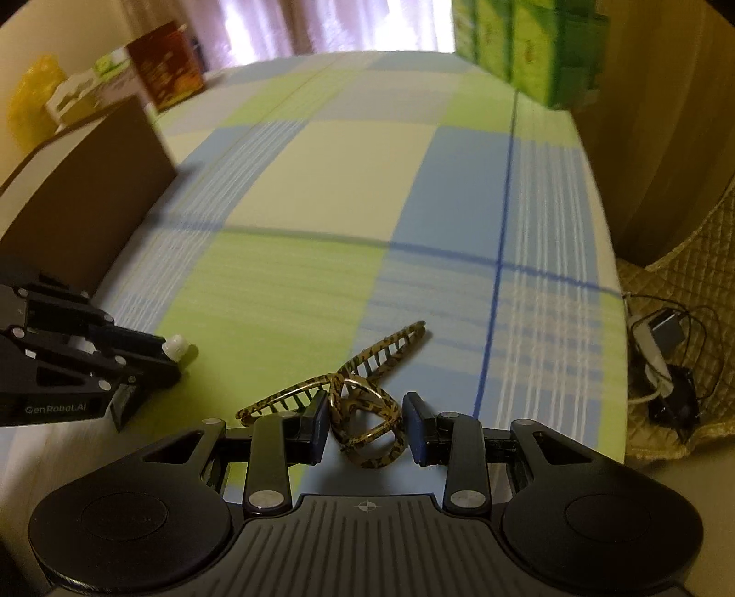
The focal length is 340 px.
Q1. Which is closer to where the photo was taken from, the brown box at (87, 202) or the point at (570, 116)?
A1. brown box at (87, 202)

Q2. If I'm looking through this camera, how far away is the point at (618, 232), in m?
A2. 0.627

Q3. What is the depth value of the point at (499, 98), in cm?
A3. 33.6

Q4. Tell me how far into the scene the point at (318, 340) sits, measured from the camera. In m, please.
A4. 0.206

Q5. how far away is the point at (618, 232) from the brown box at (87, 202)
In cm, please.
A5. 94.2

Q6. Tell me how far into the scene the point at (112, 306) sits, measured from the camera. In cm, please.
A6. 24.7

